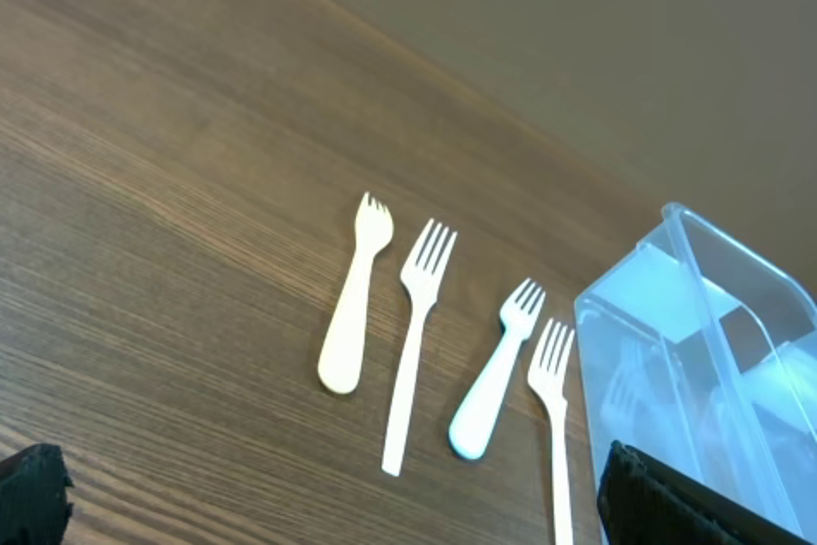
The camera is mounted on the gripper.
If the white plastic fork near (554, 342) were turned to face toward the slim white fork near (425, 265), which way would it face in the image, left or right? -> left
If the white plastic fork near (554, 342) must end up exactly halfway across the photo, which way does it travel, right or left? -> left
